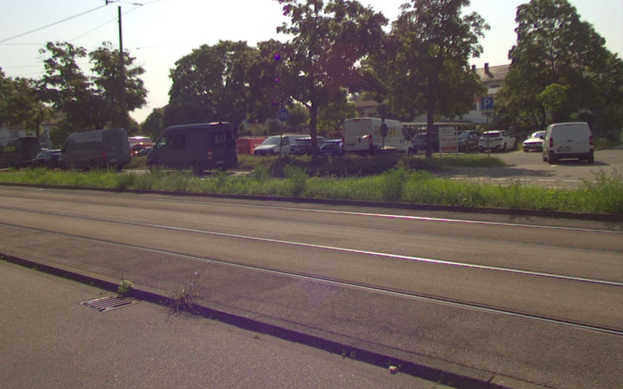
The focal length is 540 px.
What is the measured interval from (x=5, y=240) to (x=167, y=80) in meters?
59.5

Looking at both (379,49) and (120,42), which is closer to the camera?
(379,49)

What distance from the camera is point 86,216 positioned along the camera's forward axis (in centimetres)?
1310

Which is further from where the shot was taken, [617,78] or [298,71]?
[617,78]

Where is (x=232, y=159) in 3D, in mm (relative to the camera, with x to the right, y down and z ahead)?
(-4102, -1755, 27815)

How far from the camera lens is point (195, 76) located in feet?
227

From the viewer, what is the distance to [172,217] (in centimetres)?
1222

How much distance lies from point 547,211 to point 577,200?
746 mm

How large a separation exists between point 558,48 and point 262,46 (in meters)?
32.1

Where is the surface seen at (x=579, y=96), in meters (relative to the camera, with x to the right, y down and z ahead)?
(28.22, -10.18, 59.55)

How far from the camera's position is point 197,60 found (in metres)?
61.0

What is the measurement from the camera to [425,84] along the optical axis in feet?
94.9

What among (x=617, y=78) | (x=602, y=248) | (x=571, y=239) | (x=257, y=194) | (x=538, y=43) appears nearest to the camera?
(x=602, y=248)

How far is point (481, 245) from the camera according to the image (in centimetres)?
796

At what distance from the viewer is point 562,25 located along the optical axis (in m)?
49.3

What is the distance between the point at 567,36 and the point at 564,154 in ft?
95.2

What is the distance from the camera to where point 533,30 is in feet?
164

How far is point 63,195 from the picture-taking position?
19478mm

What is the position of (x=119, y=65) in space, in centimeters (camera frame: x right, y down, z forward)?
(-1325, -867, 3608)

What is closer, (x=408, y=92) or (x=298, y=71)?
(x=298, y=71)

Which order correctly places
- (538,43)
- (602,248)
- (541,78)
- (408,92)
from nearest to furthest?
(602,248)
(408,92)
(541,78)
(538,43)

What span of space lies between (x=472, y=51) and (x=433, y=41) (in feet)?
7.95

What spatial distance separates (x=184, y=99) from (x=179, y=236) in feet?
183
